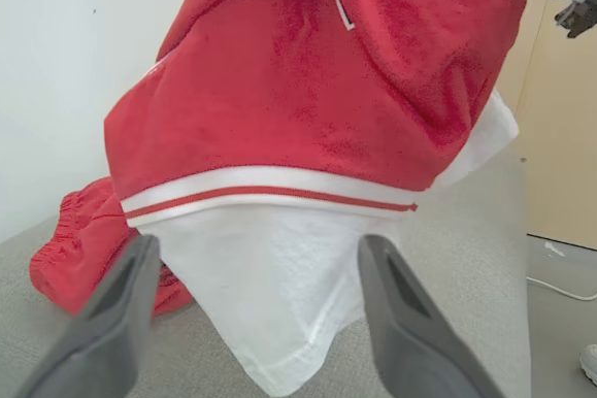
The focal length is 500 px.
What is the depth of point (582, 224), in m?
1.408
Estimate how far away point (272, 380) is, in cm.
25.7
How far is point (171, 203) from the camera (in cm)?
23.3
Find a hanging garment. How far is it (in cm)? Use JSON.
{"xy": [317, 47], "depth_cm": 21.5}
